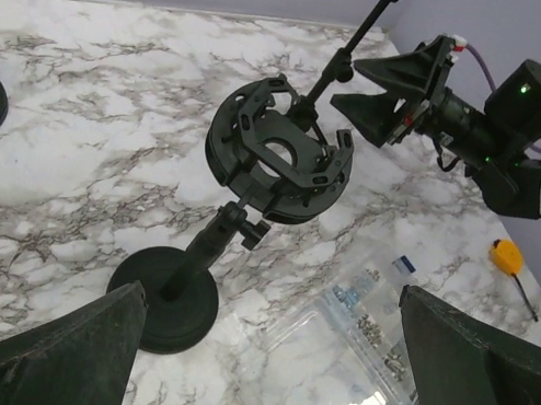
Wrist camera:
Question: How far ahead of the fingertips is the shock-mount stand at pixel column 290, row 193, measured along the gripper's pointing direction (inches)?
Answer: About 5.3 in

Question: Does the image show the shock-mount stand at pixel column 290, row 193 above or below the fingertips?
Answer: Above

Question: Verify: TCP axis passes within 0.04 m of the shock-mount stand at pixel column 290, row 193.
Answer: No

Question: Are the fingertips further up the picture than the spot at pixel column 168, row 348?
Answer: Yes

